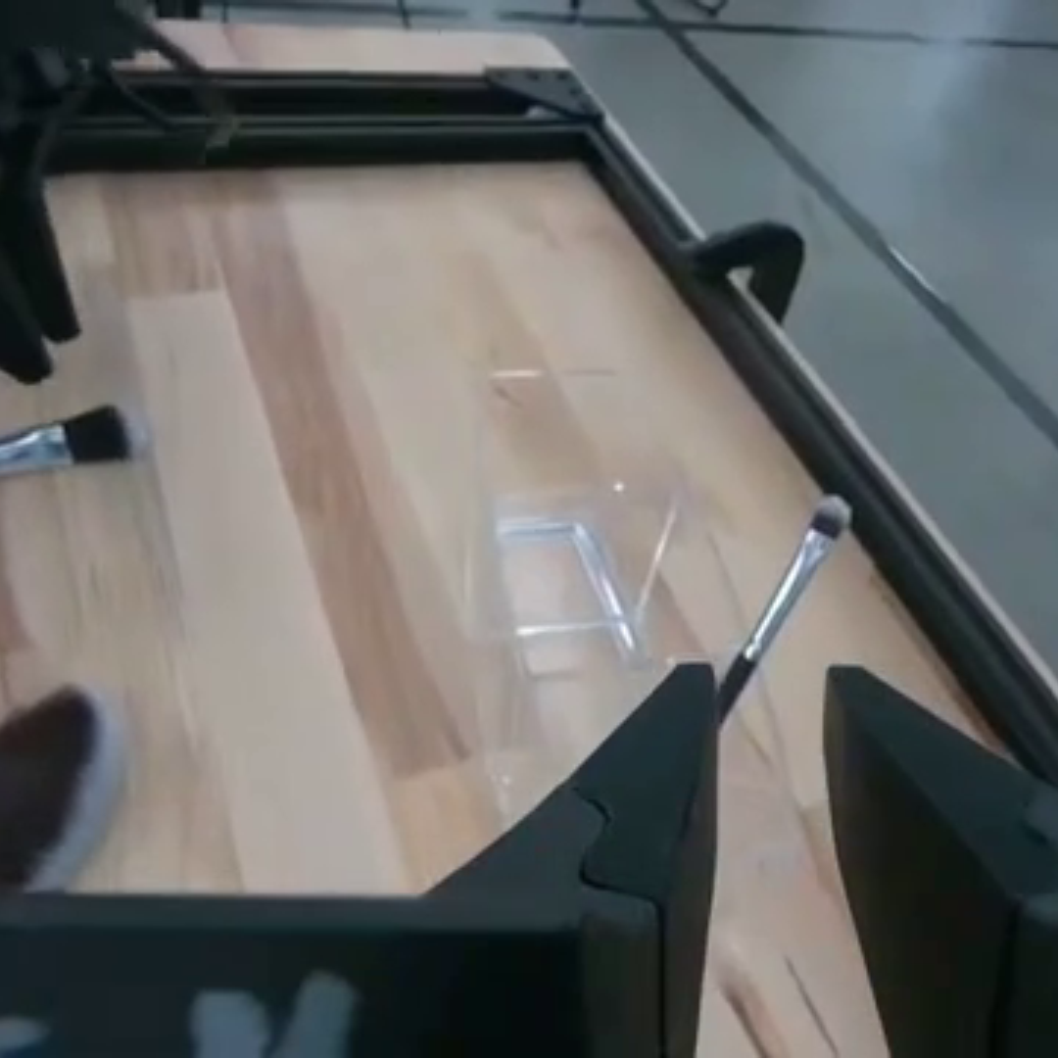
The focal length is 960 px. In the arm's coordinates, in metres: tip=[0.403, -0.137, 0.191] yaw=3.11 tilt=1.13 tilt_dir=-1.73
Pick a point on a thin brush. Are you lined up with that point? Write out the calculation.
Thin brush: pixel (783, 601)
Where the gripper would land, going straight down: below the picture
Offset right in the picture ≈ 0.048 m
Offset up in the picture ≈ 0.110 m
Picture right, in the arm's axes = (cos(yaw), sin(yaw)) = (cos(3.11), sin(3.11)) = (-1.000, 0.032)
Picture up, in the arm's axes = (-sin(yaw), cos(yaw)) = (-0.032, -1.000)
Move = offset right × picture right + offset up × picture up = 0.048 × (-1.000, 0.032) + 0.110 × (-0.032, -1.000) = (-0.052, -0.108) m
New position = tip + move = (0.403, -0.137) + (-0.052, -0.108) = (0.351, -0.245) m
Length of the move = √((-0.052)² + (-0.108)²) = 0.120 m
Lined up (within 0.02 m)? 0.120 ≥ 0.02, so no
